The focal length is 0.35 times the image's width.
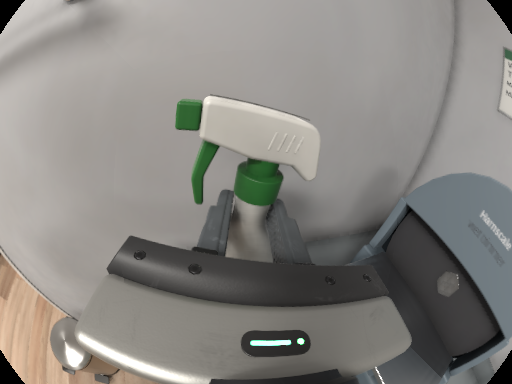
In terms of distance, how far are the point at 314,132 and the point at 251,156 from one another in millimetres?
42

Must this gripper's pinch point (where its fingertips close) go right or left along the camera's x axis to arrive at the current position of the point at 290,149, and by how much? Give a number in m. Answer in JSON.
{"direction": "right", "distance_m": 0.026}

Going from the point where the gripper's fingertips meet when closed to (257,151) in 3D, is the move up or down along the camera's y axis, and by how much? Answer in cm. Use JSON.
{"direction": "up", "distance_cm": 3.4}

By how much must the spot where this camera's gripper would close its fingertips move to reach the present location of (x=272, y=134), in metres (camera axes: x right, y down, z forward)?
(0.014, -0.043, -0.054)

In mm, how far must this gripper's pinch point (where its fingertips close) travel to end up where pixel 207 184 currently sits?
113

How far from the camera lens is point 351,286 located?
0.192 ft

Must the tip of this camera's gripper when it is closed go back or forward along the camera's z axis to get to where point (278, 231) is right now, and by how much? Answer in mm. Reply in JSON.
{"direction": "back", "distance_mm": 41}

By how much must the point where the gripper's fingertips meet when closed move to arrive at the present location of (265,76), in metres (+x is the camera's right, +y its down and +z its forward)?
(0.016, -0.144, 0.028)

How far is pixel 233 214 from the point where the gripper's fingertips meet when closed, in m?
0.02

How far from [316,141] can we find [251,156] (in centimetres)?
4.3

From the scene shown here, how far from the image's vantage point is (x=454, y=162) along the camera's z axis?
26.6cm

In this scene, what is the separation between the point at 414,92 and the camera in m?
0.23

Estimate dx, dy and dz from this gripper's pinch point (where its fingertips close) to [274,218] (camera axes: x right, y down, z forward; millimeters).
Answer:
(18, 9, -25)

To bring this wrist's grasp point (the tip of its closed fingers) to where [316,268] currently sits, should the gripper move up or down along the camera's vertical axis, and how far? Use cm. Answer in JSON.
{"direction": "down", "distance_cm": 2.1}

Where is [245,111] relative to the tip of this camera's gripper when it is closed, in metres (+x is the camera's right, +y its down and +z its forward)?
(-0.001, -0.052, -0.065)

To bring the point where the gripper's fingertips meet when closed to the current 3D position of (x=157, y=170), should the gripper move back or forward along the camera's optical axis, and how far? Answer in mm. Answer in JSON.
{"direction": "forward", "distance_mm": 59}

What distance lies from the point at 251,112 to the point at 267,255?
0.12 metres

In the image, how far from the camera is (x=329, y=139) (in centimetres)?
25.4

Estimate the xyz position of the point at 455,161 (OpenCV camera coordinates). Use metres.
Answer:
(0.529, -0.081, 0.263)

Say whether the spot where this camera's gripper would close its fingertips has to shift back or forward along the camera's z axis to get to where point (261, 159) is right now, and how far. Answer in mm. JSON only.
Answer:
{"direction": "back", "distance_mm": 46}
